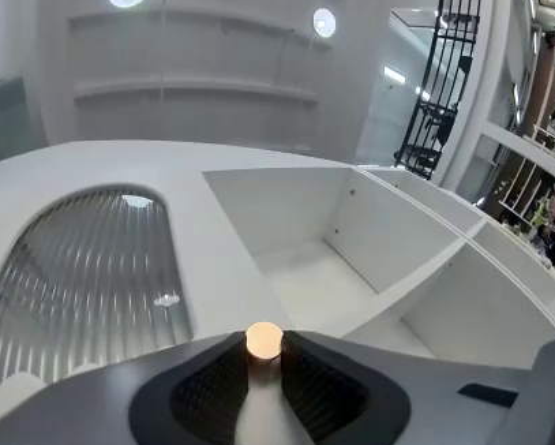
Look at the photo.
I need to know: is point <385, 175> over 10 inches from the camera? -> yes
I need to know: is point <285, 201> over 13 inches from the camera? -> yes
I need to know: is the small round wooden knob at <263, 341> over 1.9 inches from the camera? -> yes
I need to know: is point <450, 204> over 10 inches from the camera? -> yes
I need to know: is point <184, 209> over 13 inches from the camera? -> no
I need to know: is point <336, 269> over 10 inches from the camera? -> yes
